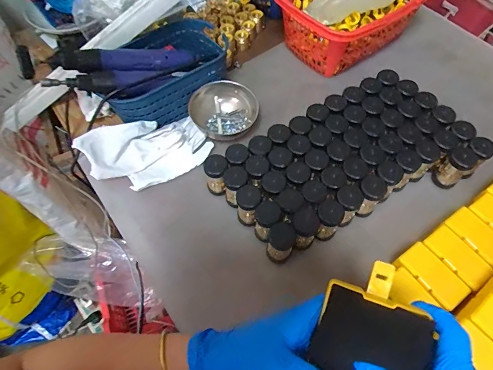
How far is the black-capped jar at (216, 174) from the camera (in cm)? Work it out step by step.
Opposite edges: (218, 154), (213, 194)
Real span ≈ 6.1 cm
Span in pixels = √((218 − 213)² + (194 − 154)²) = 40 px
Focal length ≈ 330 px
Distance from the camera = focal length × real span / span in pixels = 330 × 6.1 / 40 = 50.3 cm
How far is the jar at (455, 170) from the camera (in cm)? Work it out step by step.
Opposite edges: (436, 185), (471, 150)
Real span ≈ 7.5 cm
Span in pixels = √((471 − 436)² + (185 − 150)²) = 49 px
Distance from the camera = focal length × real span / span in pixels = 330 × 7.5 / 49 = 50.5 cm
